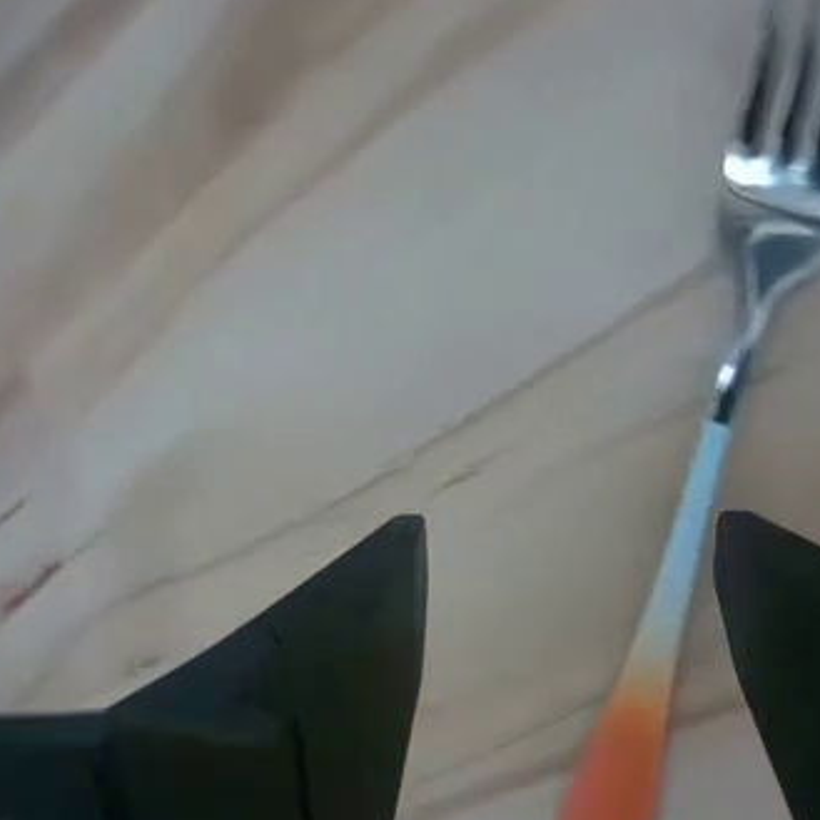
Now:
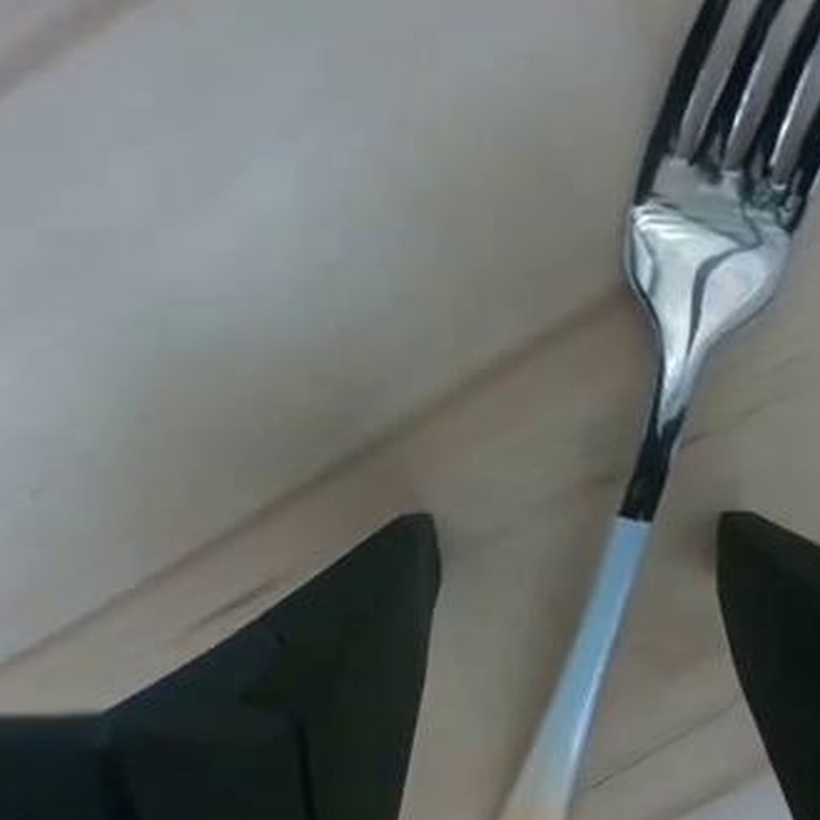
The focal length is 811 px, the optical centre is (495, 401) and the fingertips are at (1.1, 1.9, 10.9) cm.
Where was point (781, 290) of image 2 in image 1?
out of view
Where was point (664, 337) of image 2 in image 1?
[745, 291]
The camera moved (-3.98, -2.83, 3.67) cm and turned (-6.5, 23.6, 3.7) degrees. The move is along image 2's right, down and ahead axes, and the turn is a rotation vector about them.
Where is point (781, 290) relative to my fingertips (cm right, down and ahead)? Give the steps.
In image 1: out of view, so can't triangulate
Depth ≈ 10.6 cm
Right of the camera = (x - centre x) × depth / focal length = (781 - 495) × 10.6 / 811 = 3.7 cm
Down from the camera = (y - centre y) × depth / focal length = (290 - 401) × 10.6 / 811 = -1.5 cm
Offset = (right, down, depth) - fingertips = (3.7, -1.5, 10.6) - (1.1, 1.9, 10.9) = (2.6, -3.4, -0.3) cm
Between the fingers? no
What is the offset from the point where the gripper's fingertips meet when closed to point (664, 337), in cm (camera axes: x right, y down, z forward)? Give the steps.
In image 1: (745, 291)
Lens distortion: small
Without the rotation = (745, 291) rotated by (6.5, -23.6, -3.7) degrees = (394, 195)
Disparity in x = 394 - 664 = -270 px
Pixels from centre = 394 - 495 = -101 px
Depth = (focal length × move right - pixels from centre × move ahead) / disparity = (811 × (-3.98) - (-101) × 3.67) / (-270) = (-3227.78 - (-370.67)) / (-270) = -2857.11 / (-270) = 10.6 cm
Right of the camera = (x - centre x) × depth / focal length = (664 - 495) × 10.6 / 811 = 2.2 cm
Down from the camera = (y - centre y) × depth / focal length = (337 - 401) × 10.6 / 811 = -0.8 cm
Offset = (right, down, depth) - fingertips = (2.2, -0.8, 10.6) - (1.1, 1.9, 10.9) = (1.1, -2.7, -0.3) cm
Between the fingers? no
